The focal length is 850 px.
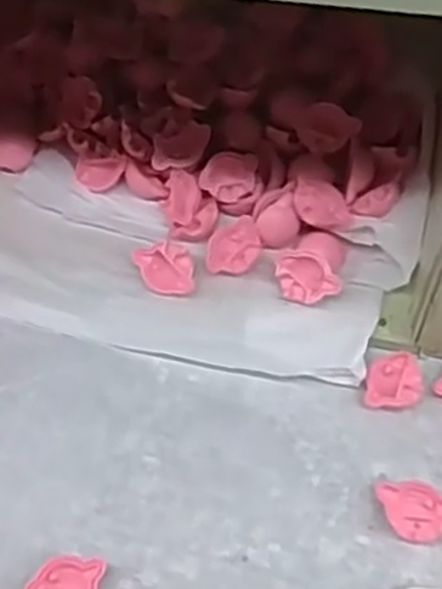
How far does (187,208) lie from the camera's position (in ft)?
1.582

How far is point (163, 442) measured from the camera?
0.447 m

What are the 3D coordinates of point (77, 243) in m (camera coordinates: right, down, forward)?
(-0.086, -0.030, 0.498)

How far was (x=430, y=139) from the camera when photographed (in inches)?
19.20

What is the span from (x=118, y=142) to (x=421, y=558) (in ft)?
0.924

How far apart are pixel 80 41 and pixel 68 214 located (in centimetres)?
11.7

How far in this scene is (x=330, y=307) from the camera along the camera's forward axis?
1.546 feet

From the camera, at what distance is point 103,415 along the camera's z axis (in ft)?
1.486

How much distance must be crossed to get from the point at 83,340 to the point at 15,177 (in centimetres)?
11.7

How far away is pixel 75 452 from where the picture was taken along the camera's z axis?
441 millimetres

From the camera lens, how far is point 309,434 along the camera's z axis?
1.488 ft

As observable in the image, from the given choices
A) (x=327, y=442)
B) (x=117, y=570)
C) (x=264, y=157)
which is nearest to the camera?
(x=117, y=570)

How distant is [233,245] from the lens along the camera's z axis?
480 millimetres

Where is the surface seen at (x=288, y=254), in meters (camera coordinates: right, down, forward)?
(0.037, -0.022, 0.473)

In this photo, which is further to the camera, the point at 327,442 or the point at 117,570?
the point at 327,442

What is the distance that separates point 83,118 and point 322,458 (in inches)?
9.65

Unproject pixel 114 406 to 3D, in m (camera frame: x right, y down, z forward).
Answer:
(-0.057, 0.060, 0.457)

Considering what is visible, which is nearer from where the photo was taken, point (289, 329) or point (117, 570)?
point (117, 570)

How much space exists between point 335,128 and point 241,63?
7.1cm

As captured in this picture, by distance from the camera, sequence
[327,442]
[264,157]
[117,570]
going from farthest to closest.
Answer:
[264,157] > [327,442] > [117,570]

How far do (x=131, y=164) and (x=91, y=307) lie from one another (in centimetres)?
9.0

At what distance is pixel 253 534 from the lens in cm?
42.3

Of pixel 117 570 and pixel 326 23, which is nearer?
pixel 117 570
